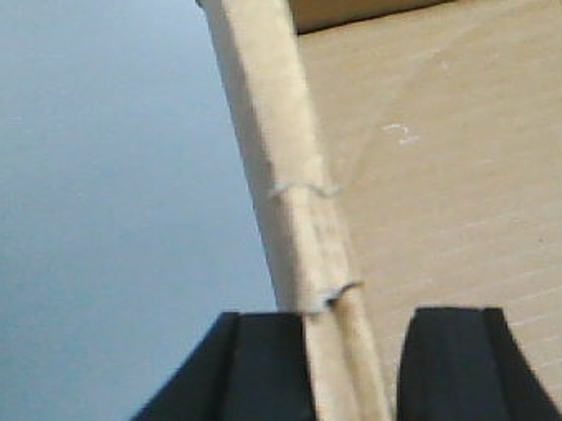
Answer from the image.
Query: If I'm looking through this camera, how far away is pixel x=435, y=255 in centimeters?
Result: 31
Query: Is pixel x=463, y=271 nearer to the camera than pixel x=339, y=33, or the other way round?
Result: pixel x=463, y=271
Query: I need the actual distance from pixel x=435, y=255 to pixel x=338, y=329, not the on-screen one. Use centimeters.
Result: 22
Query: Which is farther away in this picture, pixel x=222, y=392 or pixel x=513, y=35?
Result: pixel x=513, y=35
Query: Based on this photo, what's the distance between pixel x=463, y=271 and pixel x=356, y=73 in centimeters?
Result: 10
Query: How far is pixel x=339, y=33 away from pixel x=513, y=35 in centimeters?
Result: 8
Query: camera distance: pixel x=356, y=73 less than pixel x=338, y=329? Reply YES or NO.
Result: NO
